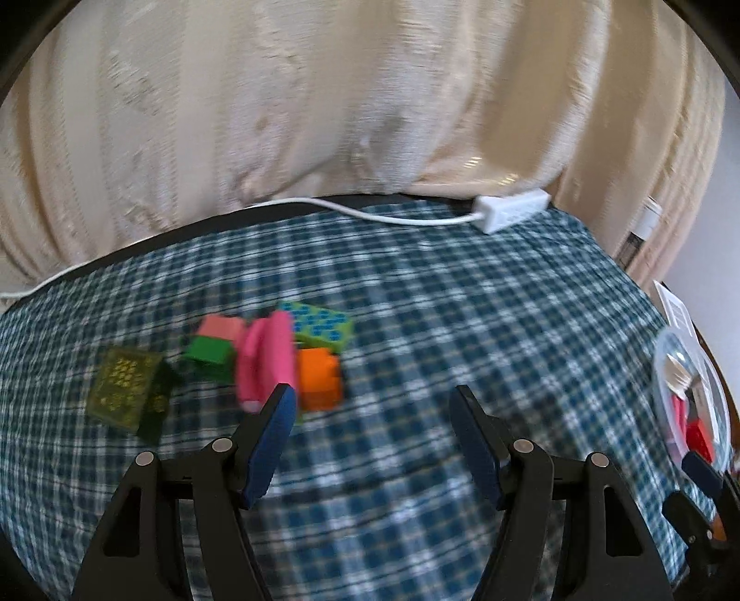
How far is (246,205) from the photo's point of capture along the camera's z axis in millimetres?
345

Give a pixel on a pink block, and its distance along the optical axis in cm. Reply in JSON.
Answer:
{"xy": [220, 326], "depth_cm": 18.7}

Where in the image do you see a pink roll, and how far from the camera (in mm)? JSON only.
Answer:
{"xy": [268, 356], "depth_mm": 159}

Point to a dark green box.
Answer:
(127, 393)

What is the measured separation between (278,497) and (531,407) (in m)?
0.193

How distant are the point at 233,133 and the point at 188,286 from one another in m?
0.183

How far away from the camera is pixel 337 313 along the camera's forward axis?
0.224 meters

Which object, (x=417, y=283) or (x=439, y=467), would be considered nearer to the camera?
(x=439, y=467)

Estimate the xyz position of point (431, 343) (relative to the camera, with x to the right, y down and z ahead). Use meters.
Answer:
(0.049, 0.024, 0.228)

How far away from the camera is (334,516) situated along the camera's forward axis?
0.454 feet

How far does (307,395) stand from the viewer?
0.165 metres

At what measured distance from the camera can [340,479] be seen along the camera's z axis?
0.155 meters

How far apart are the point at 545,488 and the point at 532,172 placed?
1.203ft

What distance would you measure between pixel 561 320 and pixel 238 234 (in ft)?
1.263

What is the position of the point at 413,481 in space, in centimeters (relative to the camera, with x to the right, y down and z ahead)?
(2.7, 10.5, 15.6)

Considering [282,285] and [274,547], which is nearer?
[274,547]

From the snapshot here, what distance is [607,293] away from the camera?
0.294 meters

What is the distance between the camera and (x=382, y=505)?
14.5cm

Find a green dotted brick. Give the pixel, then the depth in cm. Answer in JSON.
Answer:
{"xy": [324, 324], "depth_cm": 21.6}

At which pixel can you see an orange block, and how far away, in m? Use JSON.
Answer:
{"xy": [319, 379], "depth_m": 0.168}

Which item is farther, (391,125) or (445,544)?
(391,125)

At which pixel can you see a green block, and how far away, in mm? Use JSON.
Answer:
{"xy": [208, 354], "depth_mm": 171}

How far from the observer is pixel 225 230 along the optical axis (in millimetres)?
319
